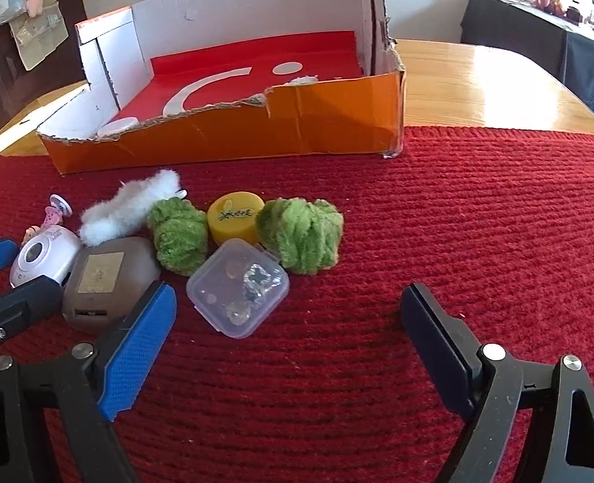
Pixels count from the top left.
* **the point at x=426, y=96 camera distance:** 9.8 inches
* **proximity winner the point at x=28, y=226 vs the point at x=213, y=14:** The point at x=28, y=226
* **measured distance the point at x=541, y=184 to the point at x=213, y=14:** 13.2 inches
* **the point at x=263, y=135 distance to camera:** 6.8 inches
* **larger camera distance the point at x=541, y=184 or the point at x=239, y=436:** The point at x=541, y=184
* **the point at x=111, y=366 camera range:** 2.5 inches
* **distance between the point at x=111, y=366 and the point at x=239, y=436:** 2.2 inches
